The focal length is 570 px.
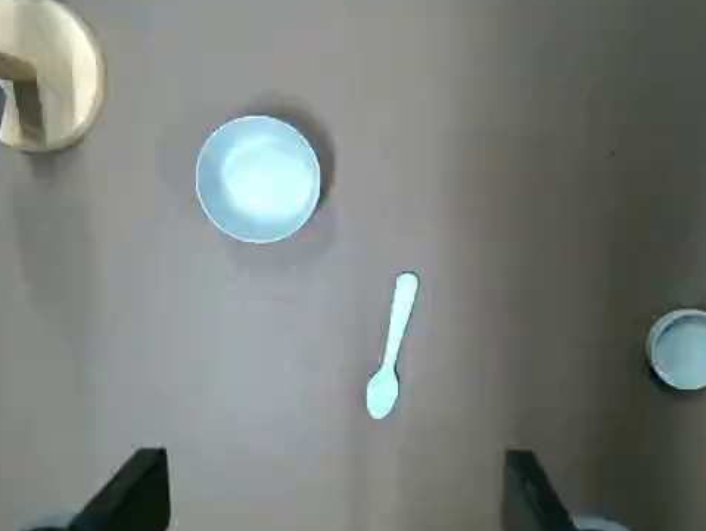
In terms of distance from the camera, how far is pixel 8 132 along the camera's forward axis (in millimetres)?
589

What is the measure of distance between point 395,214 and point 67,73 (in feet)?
1.174

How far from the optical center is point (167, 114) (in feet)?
1.924

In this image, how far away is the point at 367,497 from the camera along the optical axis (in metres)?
0.636

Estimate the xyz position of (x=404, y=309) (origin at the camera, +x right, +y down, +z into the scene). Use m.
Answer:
(0.055, 0.046, 0.600)

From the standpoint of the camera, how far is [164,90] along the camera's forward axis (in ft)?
1.913

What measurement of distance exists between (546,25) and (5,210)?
58.5 centimetres

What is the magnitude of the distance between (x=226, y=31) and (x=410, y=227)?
0.268m

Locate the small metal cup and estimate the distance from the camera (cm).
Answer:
[689,350], 58.6 cm

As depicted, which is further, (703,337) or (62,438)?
(62,438)

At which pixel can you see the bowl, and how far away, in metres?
(258,177), 0.584 metres

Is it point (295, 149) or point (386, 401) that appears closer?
point (295, 149)

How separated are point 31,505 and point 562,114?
724 mm

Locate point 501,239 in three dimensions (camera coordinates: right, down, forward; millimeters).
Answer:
(154, -27, 588)

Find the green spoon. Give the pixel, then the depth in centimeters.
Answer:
(394, 342), 60.7 centimeters

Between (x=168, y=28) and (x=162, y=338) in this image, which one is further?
(x=162, y=338)

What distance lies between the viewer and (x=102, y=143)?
0.594 m

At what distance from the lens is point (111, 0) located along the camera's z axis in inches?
22.56

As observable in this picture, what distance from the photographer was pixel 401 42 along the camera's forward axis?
0.564 metres

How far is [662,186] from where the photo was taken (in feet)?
1.875
